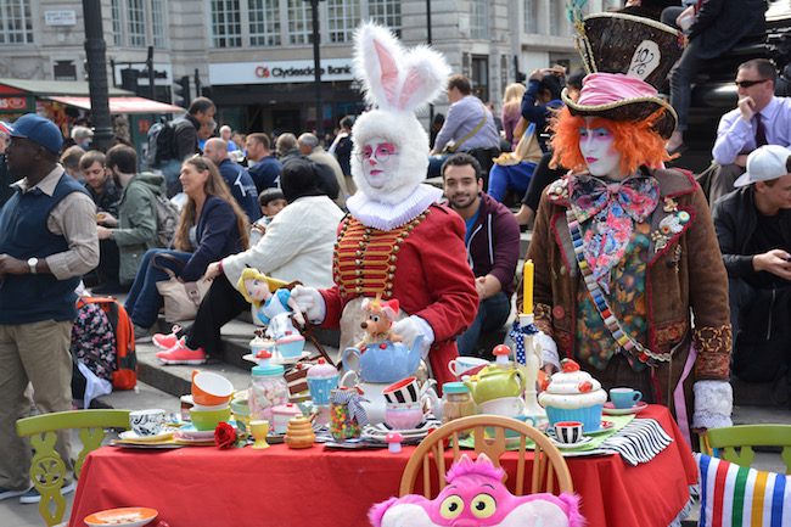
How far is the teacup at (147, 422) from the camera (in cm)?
670.2
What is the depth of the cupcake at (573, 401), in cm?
586.2
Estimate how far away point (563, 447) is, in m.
5.644
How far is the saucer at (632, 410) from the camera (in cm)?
637.9
